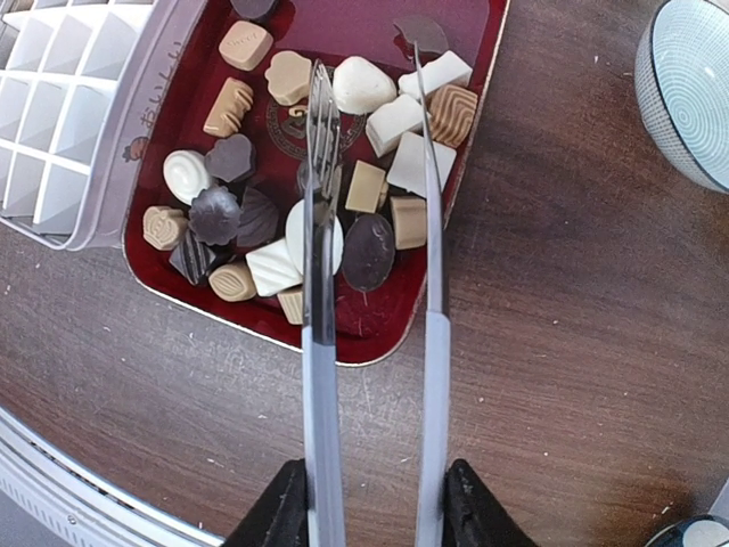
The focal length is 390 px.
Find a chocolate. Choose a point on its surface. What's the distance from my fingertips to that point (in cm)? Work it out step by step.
Where the fingertips would meet: pixel (376, 477), depth ≈ 9.2 cm
Chocolate: pixel (368, 262), depth ≈ 18.2 cm
Forward = object depth − fingertip depth = 18.2 − 9.2 = 9.0 cm
Right of the fingertips ≈ -0.2 cm
Down from the fingertips ≈ -5.8 cm
Straight-line distance = √(forward² + right² + down²) = √(9.0² + (-0.2)² + (-5.8)²) = 10.7 cm
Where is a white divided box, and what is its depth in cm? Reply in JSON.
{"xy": [74, 45], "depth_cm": 16.8}
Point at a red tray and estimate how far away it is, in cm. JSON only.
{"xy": [333, 31], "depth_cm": 19.0}
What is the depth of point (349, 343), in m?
0.20
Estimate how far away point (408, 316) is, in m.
0.18
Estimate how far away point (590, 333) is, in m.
0.20
